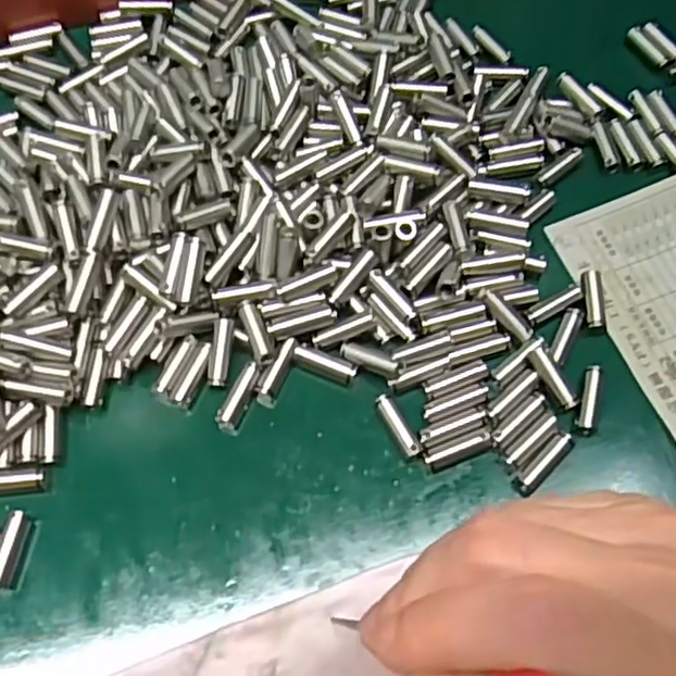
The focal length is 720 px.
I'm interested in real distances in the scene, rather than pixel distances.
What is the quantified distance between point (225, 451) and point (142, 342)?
0.050 metres

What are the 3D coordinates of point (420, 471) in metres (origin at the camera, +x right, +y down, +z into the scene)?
(0.029, 0.047, 0.253)

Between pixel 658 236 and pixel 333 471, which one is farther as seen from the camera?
pixel 658 236

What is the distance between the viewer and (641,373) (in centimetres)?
26.5

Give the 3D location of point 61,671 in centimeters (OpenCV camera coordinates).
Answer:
(-8.8, 10.6, 22.8)

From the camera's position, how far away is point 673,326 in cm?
27.4

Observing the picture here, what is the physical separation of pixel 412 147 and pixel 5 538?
0.207m

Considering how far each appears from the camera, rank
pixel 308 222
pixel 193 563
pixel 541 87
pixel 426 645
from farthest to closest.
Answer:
pixel 541 87 > pixel 308 222 > pixel 193 563 > pixel 426 645

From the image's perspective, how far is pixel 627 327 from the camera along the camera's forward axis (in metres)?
0.275

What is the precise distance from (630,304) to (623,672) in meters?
0.183

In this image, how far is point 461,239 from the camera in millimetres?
278

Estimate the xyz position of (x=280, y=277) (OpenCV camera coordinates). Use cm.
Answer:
(-2.2, -2.3, 27.3)

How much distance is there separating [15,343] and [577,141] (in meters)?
0.238

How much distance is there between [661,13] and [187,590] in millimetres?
333

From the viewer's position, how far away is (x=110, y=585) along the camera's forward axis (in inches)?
9.45

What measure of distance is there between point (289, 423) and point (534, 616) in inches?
5.82

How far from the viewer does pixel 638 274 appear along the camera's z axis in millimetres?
284

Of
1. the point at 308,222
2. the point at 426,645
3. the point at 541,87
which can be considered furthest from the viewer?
the point at 541,87

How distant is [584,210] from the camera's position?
29.7 cm

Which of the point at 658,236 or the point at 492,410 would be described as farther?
the point at 658,236

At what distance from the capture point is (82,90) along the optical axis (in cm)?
32.4

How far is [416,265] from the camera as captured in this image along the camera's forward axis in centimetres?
27.5

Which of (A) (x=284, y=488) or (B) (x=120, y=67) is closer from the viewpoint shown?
(A) (x=284, y=488)
